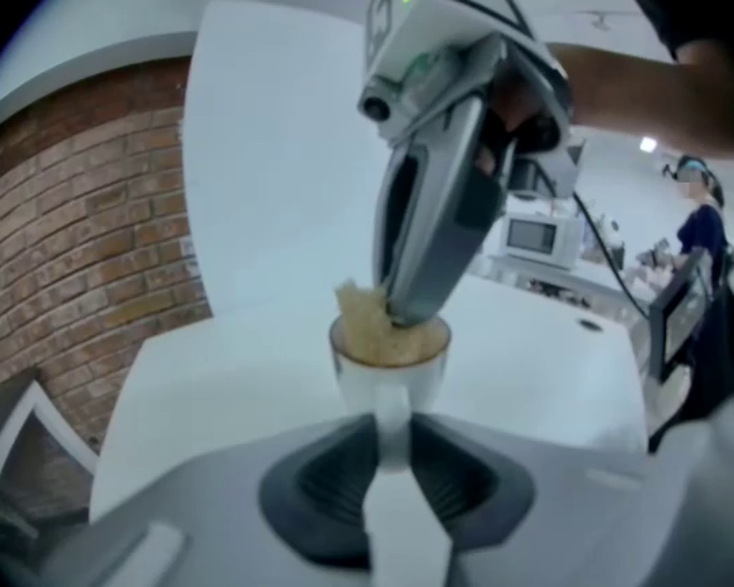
**Which is nearest the camera out of point (405, 455) and the microwave located at (534, 236)?**
point (405, 455)

**Point (405, 455) and point (411, 499): distance? In cm, please. No need to be exact. Just the number.**
5

**Point (331, 143): less than 30 cm from camera? Reply YES or NO.**
NO

**i need the depth for point (328, 316)
In cm, please. No need to be exact. Just the number.**
36

**From where this photo was taken, how far away is point (458, 132)? In cm, please. No need to be exact. Just the number.**
7

**Next, the distance between the microwave located at (534, 236) and point (458, 132). In cm, please. No need to be exact. Just the number.**
98

